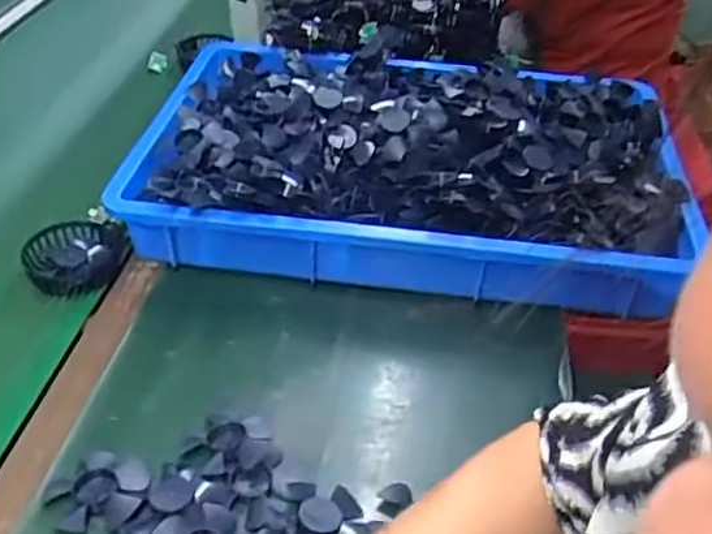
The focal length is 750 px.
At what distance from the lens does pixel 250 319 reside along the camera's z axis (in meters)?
0.696

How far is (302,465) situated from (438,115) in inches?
15.61

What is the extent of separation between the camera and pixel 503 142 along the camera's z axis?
0.740m

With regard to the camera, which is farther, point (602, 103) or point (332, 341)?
point (602, 103)

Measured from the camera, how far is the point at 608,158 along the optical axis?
76.3 cm

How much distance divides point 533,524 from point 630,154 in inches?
17.96

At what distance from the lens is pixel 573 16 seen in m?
1.119

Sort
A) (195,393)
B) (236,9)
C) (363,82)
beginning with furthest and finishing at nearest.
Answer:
(236,9), (363,82), (195,393)

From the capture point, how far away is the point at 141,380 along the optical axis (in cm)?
63.2

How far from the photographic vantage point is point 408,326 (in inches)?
28.74

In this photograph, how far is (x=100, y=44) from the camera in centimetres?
119.9

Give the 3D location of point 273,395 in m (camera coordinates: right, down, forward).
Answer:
(-0.069, 0.108, 0.631)

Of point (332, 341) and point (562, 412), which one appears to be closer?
point (562, 412)

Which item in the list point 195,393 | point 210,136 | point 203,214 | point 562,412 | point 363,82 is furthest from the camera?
point 363,82

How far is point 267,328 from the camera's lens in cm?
69.3

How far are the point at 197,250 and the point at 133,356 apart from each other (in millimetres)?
122

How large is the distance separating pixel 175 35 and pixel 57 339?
22.41 inches

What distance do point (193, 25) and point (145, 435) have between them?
736mm

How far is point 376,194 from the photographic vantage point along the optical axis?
728mm

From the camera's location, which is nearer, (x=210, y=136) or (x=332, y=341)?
(x=332, y=341)

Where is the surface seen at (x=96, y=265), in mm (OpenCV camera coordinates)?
(-253, -2, 731)

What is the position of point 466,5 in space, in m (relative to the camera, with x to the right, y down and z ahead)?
(0.137, -0.323, 0.929)

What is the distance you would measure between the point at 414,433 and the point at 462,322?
15.1 cm
